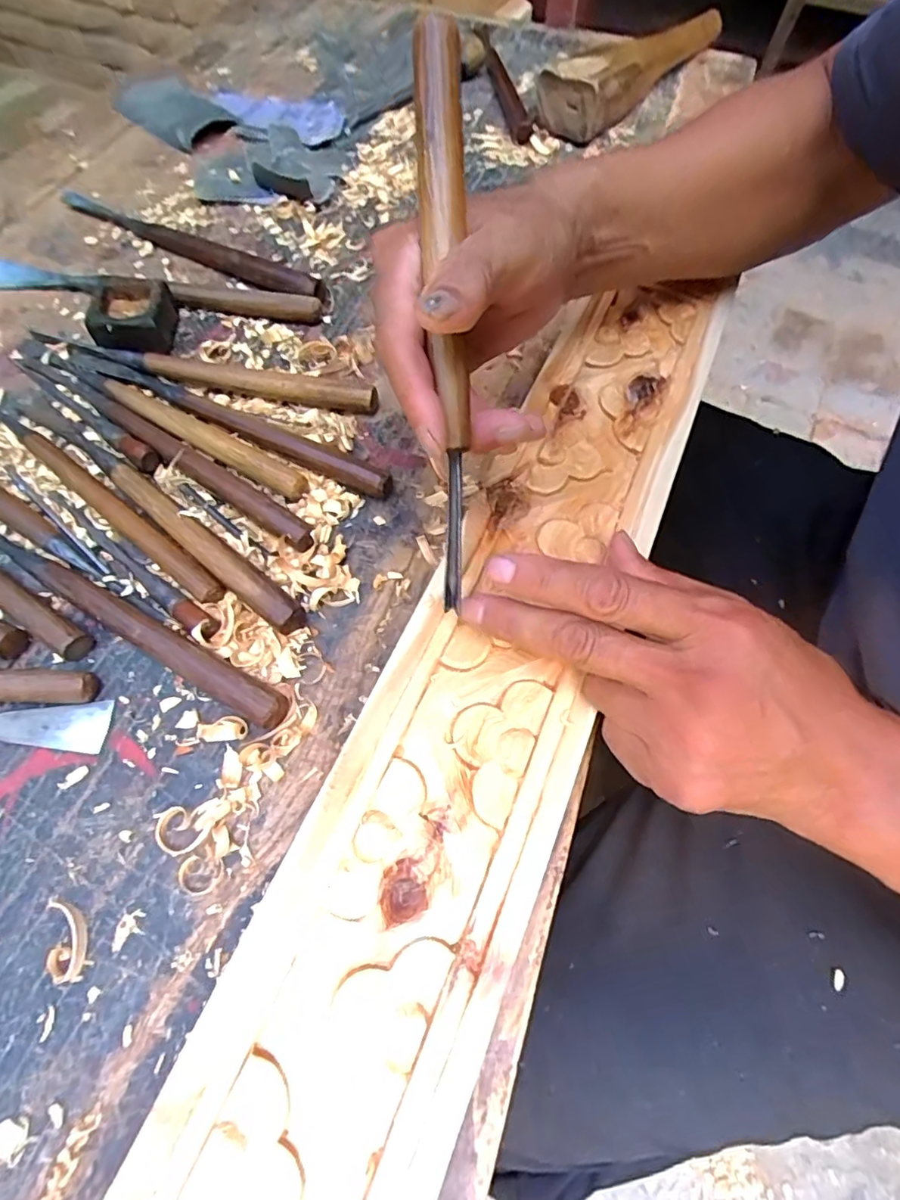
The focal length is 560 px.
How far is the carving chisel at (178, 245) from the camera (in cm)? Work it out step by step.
Edges: (69, 207), (328, 296)
Physical size: about 21.2 cm
Size in the image = sqrt((328 - 69)^2 + (296 - 207)^2) = 274 px
Distance from the camera = focal length * physical size / size in the image = 560 * 21.2 / 274 = 43.3 cm
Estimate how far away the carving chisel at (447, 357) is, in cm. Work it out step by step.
Edges: (436, 11), (455, 611)
Physical size: about 24.7 cm
Size in the image = sqrt((455 - 436)^2 + (611 - 11)^2) = 600 px
Distance from the camera = focal length * physical size / size in the image = 560 * 24.7 / 600 = 23.1 cm
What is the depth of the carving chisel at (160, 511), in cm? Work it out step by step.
Edges: (20, 408), (290, 634)
Physical size: about 20.7 cm
Size in the image = sqrt((290 - 20)^2 + (634 - 408)^2) = 352 px
Distance from the camera = focal length * physical size / size in the image = 560 * 20.7 / 352 = 32.9 cm
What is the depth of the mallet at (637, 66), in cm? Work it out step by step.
Edges: (559, 138), (715, 9)
Physical size: about 20.4 cm
Size in the image = sqrt((715 - 559)^2 + (138 - 9)^2) = 202 px
Distance from the camera = focal length * physical size / size in the image = 560 * 20.4 / 202 = 56.6 cm
